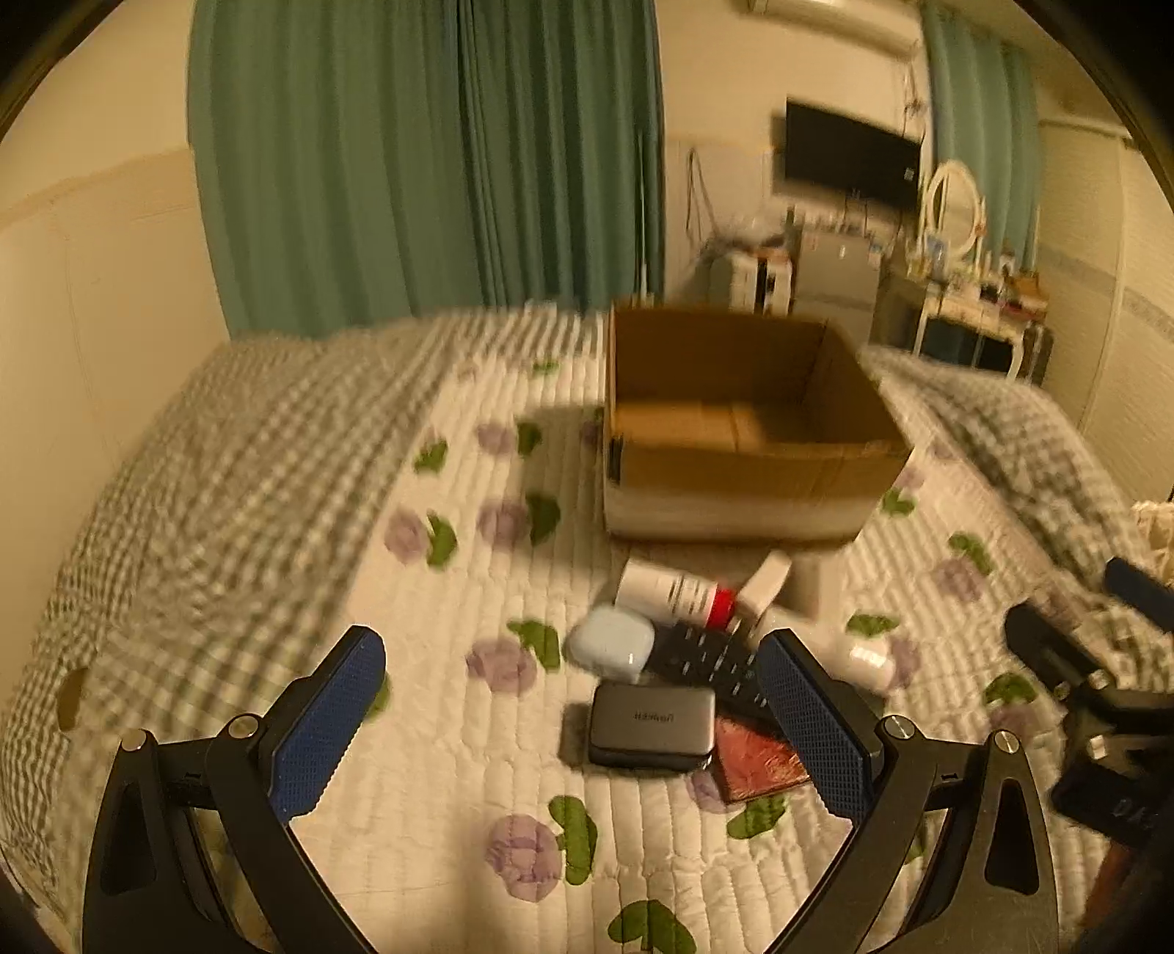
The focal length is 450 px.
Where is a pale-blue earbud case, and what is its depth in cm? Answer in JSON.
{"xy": [611, 643], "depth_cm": 26.8}
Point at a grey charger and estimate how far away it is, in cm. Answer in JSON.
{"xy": [651, 727], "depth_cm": 21.1}
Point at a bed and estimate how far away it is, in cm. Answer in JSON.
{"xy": [456, 749], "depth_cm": 20.7}
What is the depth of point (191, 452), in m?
0.354
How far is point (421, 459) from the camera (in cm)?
36.2
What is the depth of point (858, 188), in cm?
139.2
